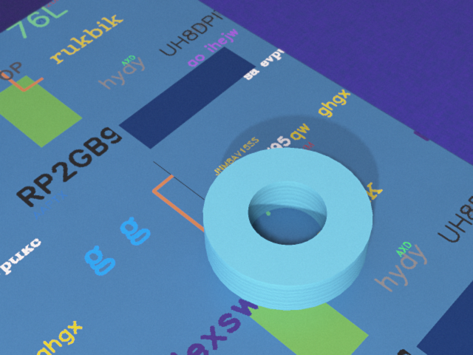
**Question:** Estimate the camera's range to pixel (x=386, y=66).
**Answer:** About 161 centimetres from the camera.

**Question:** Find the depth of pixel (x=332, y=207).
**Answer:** Around 32 centimetres.

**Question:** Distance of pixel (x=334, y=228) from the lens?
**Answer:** Estimated at 32 centimetres.

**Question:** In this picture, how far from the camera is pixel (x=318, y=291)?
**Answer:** Roughly 31 centimetres.

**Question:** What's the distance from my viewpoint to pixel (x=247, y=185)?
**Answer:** Roughly 33 centimetres.

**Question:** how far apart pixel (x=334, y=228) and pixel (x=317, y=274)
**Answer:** 2 centimetres

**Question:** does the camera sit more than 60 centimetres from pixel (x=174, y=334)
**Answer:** No.

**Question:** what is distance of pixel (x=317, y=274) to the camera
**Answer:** It's about 30 centimetres away.

